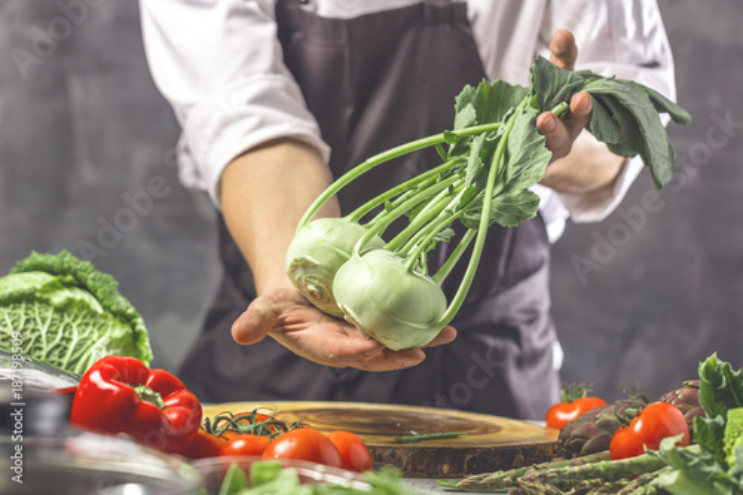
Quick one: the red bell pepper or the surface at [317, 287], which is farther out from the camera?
the surface at [317, 287]
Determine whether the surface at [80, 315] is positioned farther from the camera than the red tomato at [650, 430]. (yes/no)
yes
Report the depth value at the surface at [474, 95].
1037 mm
